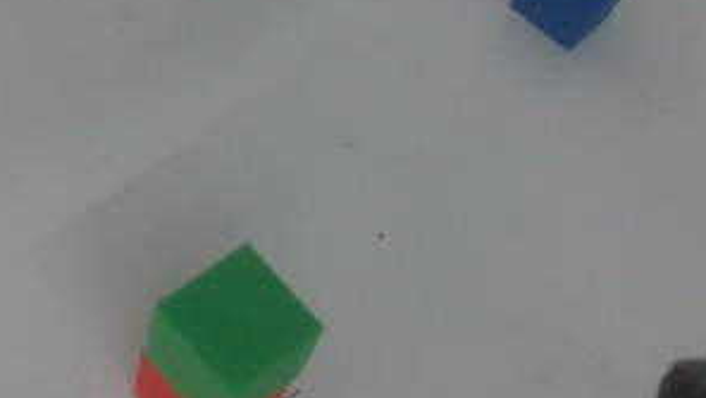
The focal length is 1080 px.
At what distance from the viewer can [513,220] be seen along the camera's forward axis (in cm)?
62.2

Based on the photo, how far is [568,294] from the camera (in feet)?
1.972

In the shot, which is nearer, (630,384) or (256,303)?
(256,303)

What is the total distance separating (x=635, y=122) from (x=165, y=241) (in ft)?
1.007

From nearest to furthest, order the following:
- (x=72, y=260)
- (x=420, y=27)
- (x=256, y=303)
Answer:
(x=256, y=303), (x=72, y=260), (x=420, y=27)

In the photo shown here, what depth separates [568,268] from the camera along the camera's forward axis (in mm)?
611

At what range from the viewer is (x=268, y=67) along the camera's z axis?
649 millimetres

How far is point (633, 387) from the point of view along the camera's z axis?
22.70 inches

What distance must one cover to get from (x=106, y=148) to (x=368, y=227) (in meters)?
0.152

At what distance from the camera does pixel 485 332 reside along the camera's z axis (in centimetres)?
57.7

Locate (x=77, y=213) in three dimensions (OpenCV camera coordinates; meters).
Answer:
(-0.147, 0.008, 0.569)

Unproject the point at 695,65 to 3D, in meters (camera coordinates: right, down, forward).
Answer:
(0.225, -0.088, 0.722)

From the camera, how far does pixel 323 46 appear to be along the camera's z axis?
667 millimetres

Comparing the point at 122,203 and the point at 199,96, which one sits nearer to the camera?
the point at 122,203

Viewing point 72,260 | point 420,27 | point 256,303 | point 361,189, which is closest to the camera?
point 256,303

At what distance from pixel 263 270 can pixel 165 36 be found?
0.799ft

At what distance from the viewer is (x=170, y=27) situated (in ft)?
2.132

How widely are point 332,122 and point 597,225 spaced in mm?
165

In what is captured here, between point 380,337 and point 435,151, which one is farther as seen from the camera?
point 435,151

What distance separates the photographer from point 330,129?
0.633 m

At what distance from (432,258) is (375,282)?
3.7cm

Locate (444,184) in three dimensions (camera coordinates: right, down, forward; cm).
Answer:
(5.3, -0.8, 62.7)

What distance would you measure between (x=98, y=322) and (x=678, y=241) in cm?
33.3
